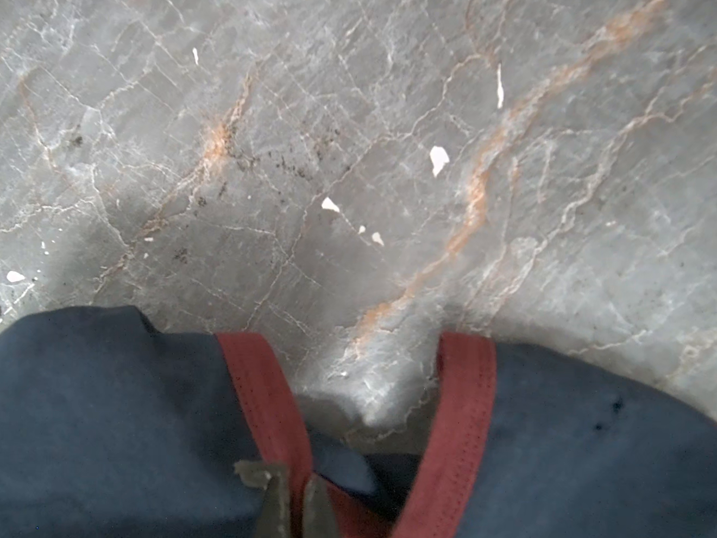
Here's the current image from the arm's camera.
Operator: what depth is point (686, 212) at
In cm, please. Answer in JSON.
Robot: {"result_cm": 16.2}
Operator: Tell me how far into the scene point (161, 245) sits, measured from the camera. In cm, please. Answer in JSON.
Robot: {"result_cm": 15.7}
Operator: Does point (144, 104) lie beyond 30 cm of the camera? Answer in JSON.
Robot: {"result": false}
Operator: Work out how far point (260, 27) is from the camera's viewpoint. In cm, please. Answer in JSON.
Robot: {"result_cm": 15.5}
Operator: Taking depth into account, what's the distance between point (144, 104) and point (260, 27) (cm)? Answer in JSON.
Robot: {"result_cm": 6.0}
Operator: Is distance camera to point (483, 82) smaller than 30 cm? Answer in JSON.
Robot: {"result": true}
